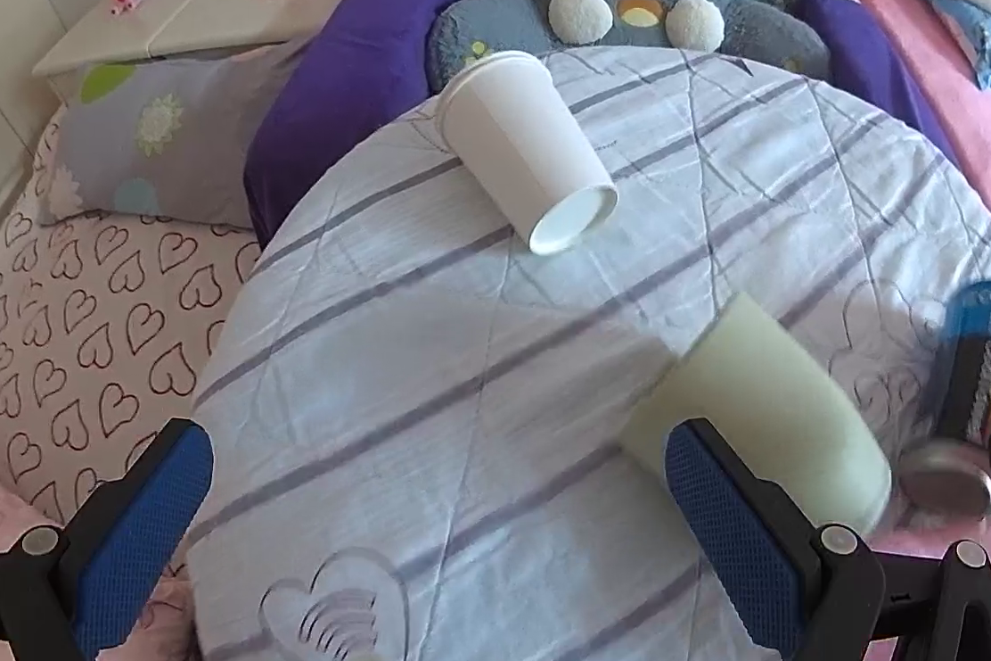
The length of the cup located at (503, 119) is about 11 centimeters.
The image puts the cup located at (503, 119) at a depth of 27 centimeters.
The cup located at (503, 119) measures 6 centimeters across.
